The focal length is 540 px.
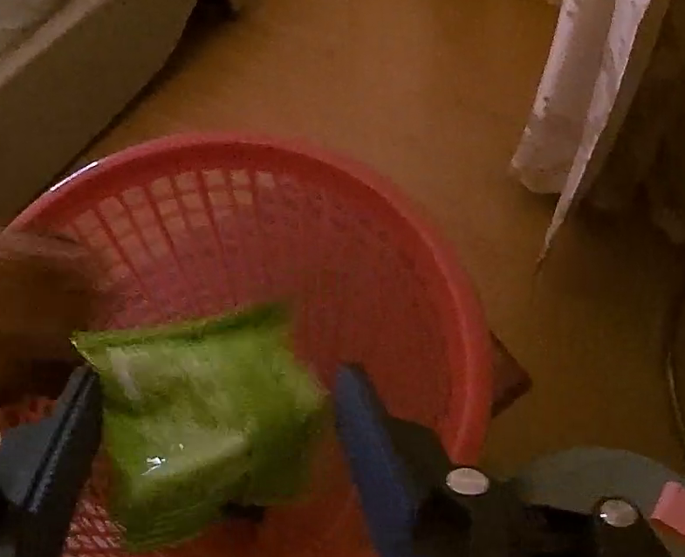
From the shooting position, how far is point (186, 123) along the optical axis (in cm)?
101.4

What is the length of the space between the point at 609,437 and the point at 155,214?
2.287ft

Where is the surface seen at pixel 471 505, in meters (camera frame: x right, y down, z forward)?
(0.021, 0.034, 0.075)

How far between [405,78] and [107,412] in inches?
42.64

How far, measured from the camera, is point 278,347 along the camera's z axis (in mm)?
119

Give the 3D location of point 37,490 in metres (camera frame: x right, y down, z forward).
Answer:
(-0.045, 0.034, 0.068)

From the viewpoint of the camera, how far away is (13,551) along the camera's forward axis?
0.186 ft

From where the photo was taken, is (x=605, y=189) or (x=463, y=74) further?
(x=463, y=74)

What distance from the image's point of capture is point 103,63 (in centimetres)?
91.1

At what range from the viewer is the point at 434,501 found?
3.05 inches

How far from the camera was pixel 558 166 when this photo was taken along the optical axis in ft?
2.497

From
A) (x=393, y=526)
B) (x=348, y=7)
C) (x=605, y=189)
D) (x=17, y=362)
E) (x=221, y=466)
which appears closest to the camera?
(x=393, y=526)

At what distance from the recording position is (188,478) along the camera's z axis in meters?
0.098

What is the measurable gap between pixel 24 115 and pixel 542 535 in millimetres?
998

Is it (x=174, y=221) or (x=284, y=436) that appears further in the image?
(x=174, y=221)

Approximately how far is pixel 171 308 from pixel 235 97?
89.2cm

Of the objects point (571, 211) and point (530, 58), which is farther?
point (530, 58)

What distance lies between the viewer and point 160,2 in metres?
0.955

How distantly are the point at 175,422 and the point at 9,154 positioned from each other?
93.8 cm

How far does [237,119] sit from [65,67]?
35.3 cm

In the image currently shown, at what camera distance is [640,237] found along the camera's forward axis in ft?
2.780

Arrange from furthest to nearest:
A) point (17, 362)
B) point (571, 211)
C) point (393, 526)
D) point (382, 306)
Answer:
point (571, 211) > point (382, 306) > point (17, 362) > point (393, 526)

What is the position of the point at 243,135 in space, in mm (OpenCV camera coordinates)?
(-41, -61, 223)
